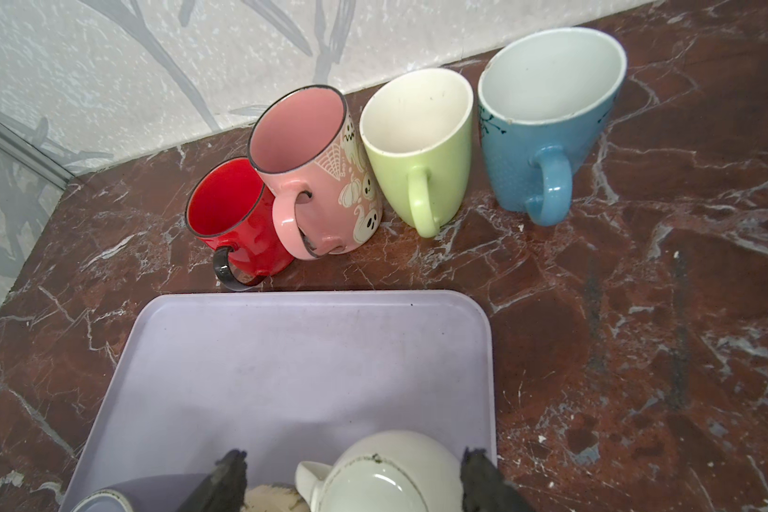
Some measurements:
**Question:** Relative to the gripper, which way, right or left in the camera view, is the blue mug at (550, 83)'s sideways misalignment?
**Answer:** right

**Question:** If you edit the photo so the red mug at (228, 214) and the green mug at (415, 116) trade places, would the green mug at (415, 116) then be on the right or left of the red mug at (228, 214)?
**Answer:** left

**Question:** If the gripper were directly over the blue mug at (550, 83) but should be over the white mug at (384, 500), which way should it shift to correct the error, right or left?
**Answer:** left

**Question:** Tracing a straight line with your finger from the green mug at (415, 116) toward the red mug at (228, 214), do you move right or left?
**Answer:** left

